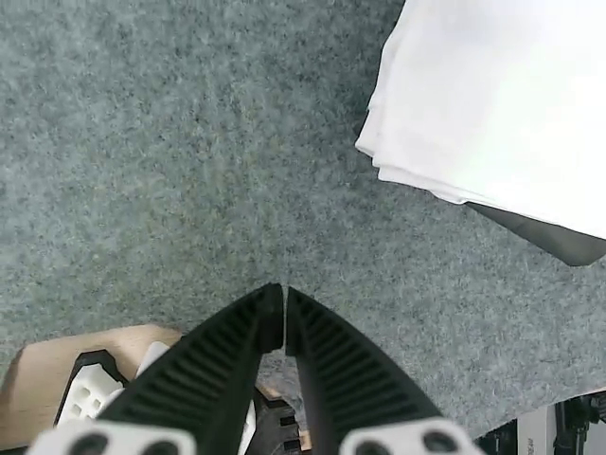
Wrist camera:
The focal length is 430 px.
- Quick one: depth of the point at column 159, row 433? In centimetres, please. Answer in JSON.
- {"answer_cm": 7.3}
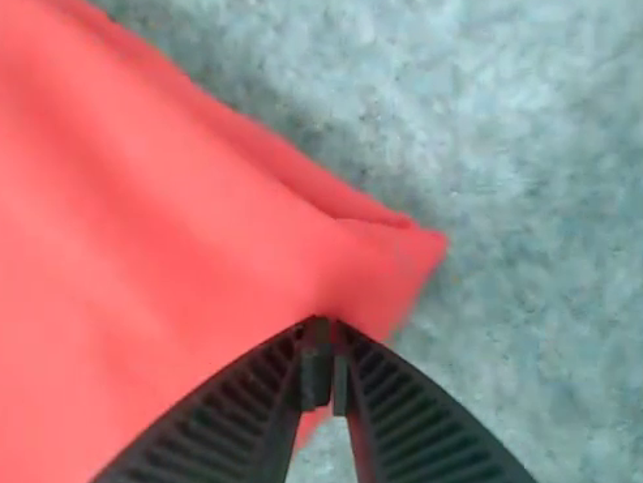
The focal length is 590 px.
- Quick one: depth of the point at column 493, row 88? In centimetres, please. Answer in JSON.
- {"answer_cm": 12.5}
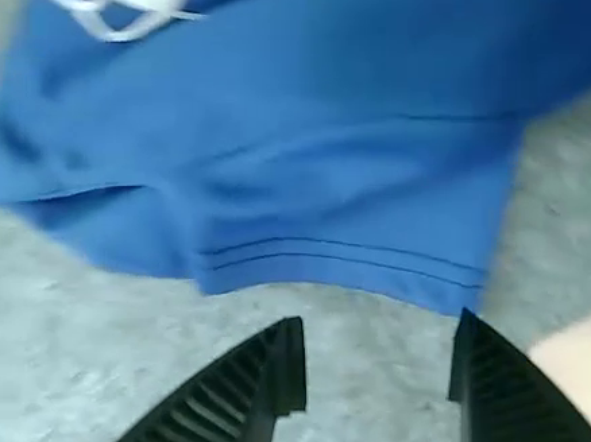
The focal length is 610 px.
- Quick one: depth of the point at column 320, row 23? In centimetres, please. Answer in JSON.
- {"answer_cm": 18.1}
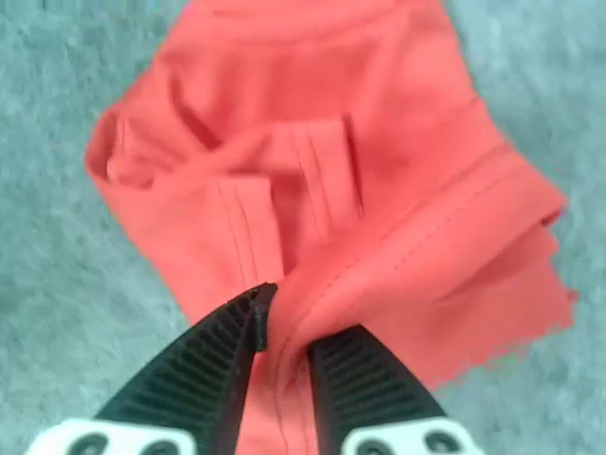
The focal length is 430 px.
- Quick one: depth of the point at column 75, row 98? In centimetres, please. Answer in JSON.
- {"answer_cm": 16.2}
